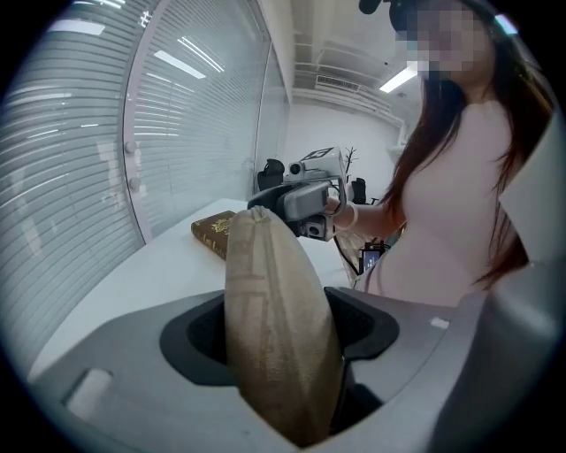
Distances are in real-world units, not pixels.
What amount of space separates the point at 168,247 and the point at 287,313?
1.417 feet

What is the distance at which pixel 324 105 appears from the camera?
2.824 metres

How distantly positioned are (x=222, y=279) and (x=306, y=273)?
0.269 meters

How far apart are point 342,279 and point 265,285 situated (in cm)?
32.6

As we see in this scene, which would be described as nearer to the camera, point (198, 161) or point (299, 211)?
point (299, 211)

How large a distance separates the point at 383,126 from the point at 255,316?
518.9cm

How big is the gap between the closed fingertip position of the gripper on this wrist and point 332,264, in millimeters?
305

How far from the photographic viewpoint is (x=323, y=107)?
284.6 centimetres

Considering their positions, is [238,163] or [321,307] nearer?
[321,307]

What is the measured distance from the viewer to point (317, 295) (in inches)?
2.71

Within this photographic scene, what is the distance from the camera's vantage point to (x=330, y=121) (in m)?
2.985

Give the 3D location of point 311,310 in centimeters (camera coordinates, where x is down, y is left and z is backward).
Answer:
(4.6, -1.6, -6.3)

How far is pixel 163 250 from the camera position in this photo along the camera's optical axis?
307 mm

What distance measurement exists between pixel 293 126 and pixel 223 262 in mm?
3817

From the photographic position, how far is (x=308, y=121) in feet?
9.807

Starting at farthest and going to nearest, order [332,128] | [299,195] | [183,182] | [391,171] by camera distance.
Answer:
[391,171] > [332,128] > [183,182] > [299,195]

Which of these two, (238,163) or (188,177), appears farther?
(238,163)

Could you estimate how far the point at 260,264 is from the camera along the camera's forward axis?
0.230ft

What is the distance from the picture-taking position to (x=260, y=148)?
1307 mm

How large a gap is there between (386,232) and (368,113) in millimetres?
4701

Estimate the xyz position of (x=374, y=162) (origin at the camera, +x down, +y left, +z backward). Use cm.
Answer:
(-186.8, -277.6, -334.7)

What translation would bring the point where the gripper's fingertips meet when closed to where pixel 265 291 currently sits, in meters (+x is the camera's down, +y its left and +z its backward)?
(-0.019, 0.016, 0.047)

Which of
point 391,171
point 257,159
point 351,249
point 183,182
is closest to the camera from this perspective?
point 183,182

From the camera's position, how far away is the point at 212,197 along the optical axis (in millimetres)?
711

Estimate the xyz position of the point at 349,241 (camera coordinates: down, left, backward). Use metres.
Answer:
(0.355, -1.350, -2.497)

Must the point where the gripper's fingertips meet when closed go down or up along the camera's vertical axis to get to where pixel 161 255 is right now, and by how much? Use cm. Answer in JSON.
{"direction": "down", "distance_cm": 3.3}

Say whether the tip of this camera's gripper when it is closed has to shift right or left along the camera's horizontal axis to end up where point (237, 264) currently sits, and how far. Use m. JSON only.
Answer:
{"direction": "left", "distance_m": 0.033}
